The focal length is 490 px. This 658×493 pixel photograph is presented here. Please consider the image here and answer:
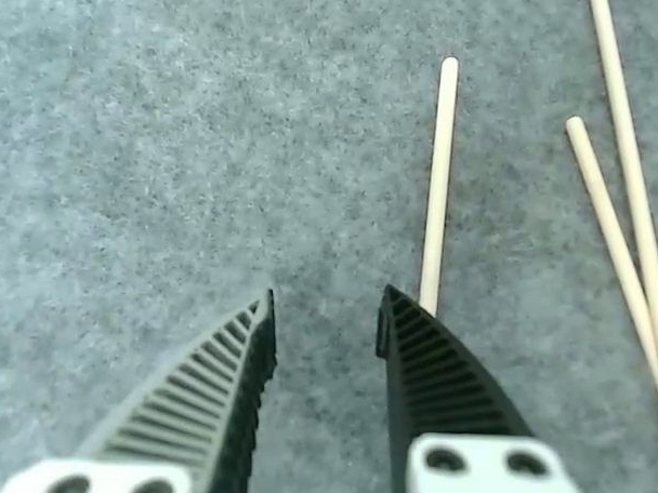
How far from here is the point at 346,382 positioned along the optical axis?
0.524 feet

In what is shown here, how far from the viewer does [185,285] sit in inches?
6.19

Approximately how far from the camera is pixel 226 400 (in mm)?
92

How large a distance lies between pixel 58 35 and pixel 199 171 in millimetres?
66

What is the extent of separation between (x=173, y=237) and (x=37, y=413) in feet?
0.216

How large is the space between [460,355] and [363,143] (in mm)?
90

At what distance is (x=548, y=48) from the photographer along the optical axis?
185mm

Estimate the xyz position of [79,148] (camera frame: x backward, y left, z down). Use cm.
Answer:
(-15.9, 8.0, -3.2)

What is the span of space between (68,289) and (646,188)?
0.206 meters

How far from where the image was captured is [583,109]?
184mm

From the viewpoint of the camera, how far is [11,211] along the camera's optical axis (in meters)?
0.155

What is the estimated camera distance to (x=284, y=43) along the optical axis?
0.563ft

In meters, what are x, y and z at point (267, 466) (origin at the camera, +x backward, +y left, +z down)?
(-0.154, 0.019, 0.069)

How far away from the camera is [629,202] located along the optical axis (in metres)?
0.182

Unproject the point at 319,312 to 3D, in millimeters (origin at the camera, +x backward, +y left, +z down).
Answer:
(-161, 3, 22)

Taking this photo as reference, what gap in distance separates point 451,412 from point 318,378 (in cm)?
7.5

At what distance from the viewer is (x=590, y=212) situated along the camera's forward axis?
0.588 ft

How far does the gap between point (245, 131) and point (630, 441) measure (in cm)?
17.2
